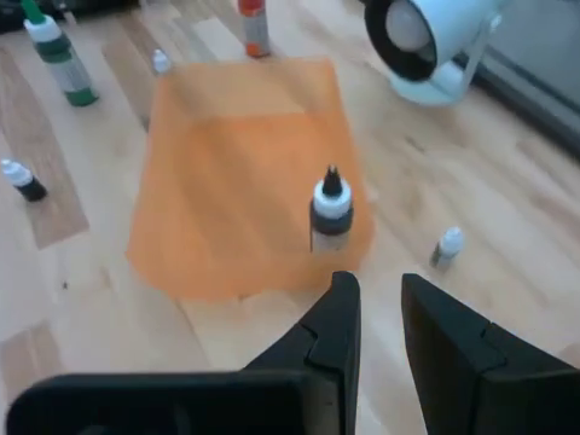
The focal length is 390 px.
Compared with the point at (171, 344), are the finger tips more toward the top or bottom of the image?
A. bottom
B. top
B.
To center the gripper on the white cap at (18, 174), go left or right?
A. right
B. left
B.
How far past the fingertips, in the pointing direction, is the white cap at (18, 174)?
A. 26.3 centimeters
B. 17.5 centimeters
A.
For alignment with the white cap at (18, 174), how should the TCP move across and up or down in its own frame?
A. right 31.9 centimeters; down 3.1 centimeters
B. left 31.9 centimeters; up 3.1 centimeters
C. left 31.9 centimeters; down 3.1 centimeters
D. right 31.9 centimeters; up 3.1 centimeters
C.
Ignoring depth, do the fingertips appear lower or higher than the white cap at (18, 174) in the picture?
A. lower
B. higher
A.
